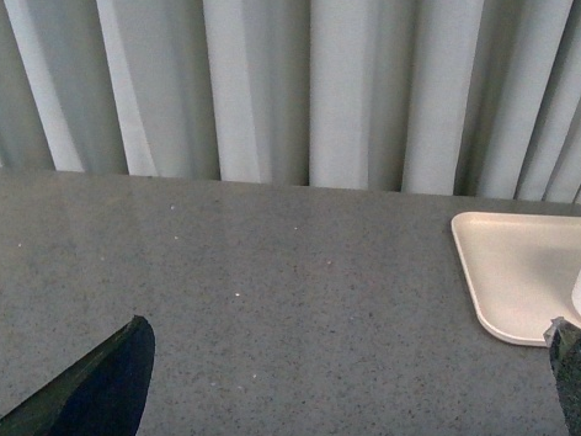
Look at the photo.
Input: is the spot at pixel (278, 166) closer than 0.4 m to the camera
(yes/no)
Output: No
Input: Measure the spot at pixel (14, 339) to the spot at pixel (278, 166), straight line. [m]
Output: 0.400 m
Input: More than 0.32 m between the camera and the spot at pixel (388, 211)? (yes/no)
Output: Yes
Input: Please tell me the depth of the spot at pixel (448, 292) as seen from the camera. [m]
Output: 0.483 m
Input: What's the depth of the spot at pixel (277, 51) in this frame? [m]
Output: 0.621 m
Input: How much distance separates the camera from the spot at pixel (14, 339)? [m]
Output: 0.435 m
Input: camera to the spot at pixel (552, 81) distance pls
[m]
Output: 0.571 m
